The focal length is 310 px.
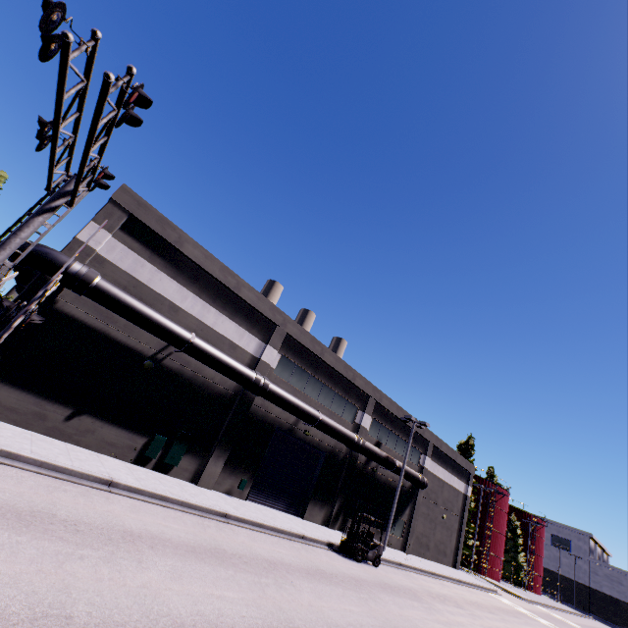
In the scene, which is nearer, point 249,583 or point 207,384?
point 249,583

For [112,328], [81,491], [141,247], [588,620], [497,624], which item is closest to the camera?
[81,491]

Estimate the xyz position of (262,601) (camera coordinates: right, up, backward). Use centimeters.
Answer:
(-126, -702, -765)

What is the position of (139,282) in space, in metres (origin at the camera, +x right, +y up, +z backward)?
(-8.59, 1.57, -15.49)

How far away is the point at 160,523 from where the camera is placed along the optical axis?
9.75 m

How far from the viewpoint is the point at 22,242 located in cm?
1084

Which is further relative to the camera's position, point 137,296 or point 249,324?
point 249,324

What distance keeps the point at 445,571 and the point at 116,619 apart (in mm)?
32736

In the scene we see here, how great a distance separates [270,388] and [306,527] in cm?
862

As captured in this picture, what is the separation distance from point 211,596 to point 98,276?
12191mm

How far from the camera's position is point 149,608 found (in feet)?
18.2

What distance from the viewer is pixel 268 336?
2027cm

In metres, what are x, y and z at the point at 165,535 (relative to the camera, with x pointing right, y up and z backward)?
(-4.27, -6.36, -9.02)

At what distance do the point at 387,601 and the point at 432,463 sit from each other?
74.9 ft

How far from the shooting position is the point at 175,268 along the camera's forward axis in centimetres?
1667

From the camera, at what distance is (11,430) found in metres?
11.4

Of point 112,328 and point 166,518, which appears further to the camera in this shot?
point 112,328

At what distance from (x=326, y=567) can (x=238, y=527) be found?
4.02 meters

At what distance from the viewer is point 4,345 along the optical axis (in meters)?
12.0

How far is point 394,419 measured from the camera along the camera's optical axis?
28.8 metres

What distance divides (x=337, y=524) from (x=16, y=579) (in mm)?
21971

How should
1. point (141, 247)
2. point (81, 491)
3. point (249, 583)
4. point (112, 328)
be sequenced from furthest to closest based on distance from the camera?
point (141, 247)
point (112, 328)
point (81, 491)
point (249, 583)

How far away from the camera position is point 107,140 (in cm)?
929
